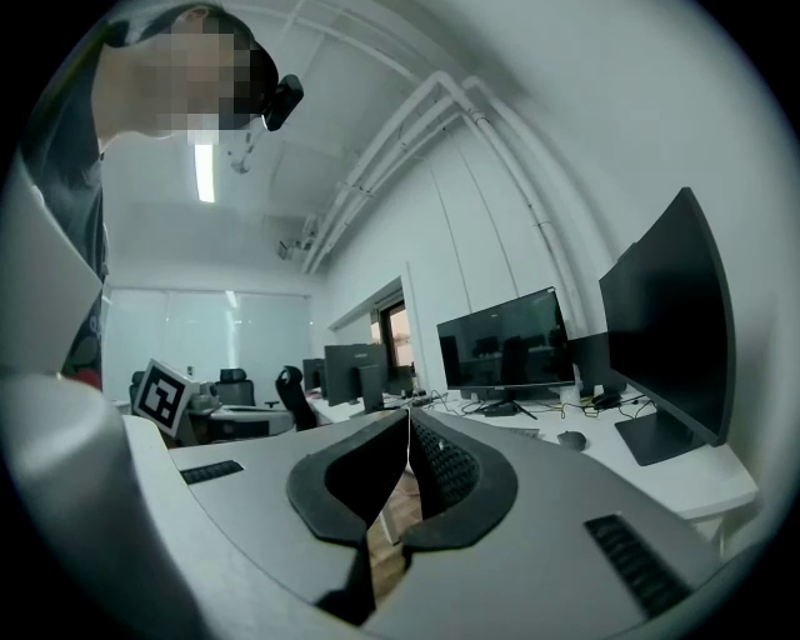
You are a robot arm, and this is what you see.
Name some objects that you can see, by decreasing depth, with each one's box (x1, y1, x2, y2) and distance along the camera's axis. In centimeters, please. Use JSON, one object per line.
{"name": "black flat monitor", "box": [302, 359, 325, 392], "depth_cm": 189.0}
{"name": "black office chair", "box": [275, 365, 319, 431], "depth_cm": 137.0}
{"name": "black flat monitor", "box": [325, 344, 386, 406], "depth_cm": 103.3}
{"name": "black flat monitor", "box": [438, 288, 574, 392], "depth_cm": 69.0}
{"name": "white ceiling pipe", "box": [431, 71, 588, 336], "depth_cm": 68.9}

